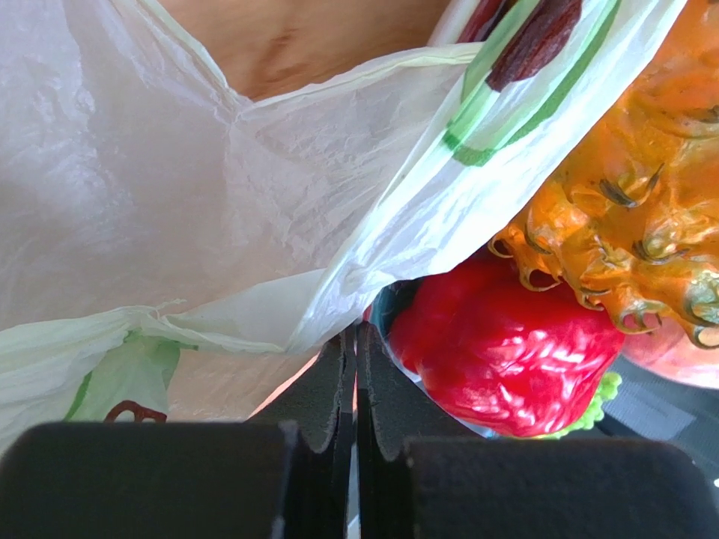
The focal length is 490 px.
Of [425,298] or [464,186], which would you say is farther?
[425,298]

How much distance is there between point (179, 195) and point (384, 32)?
2.79 inches

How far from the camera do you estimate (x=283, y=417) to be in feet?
0.261

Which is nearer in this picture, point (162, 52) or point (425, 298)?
point (162, 52)

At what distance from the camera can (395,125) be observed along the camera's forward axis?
10.0cm

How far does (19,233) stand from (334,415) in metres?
0.064

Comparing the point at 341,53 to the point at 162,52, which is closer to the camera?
the point at 162,52

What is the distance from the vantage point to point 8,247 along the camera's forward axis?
0.085m

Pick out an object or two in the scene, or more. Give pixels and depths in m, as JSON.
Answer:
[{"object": "pale plastic bag", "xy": [99, 169], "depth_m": 0.091}, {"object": "red pepper-like fruit", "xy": [504, 354], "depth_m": 0.133}]

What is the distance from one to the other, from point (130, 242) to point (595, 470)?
9.5 centimetres

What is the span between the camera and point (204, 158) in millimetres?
102

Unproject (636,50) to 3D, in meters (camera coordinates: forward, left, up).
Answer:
(0.092, -0.052, 0.042)

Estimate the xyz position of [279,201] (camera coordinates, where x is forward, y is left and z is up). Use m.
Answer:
(0.112, 0.018, 0.016)

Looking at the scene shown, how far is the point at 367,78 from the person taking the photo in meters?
0.100

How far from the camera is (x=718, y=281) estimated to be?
101 mm

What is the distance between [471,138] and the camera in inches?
3.97

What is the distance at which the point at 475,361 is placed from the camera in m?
0.136

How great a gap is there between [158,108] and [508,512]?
0.299 ft
